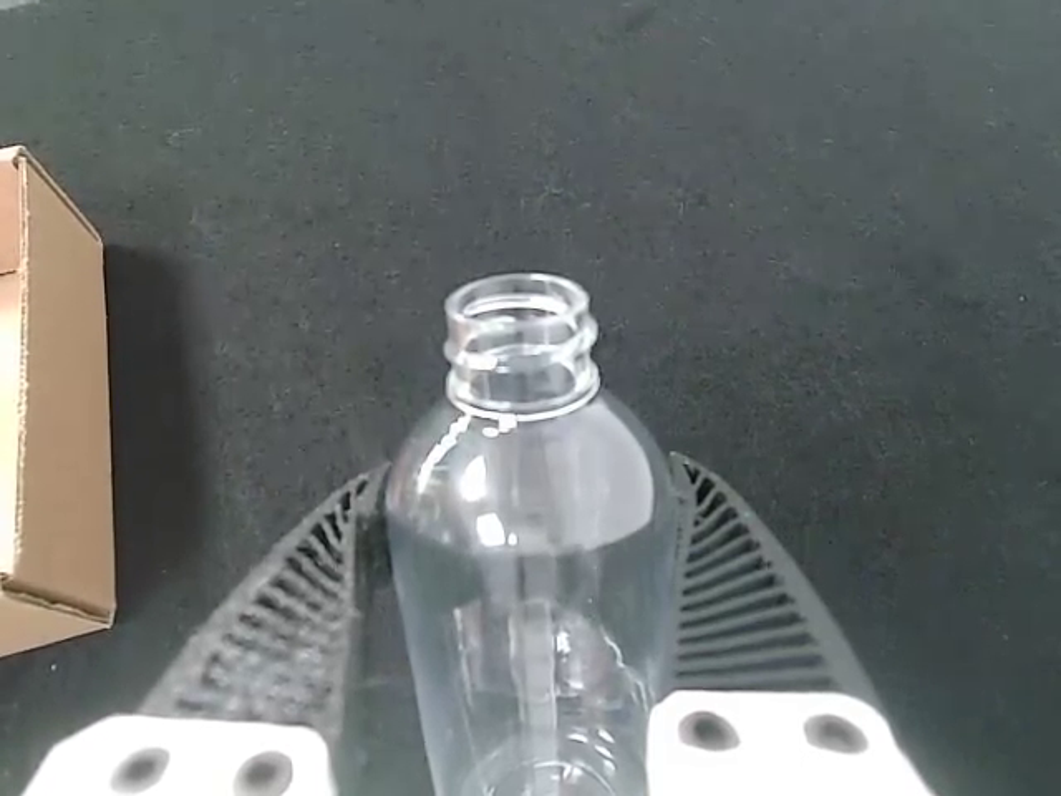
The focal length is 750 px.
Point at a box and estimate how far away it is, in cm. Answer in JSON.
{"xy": [50, 415], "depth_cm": 22.0}
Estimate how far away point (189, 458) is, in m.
0.26
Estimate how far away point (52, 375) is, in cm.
22.7
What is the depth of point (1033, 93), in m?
0.29
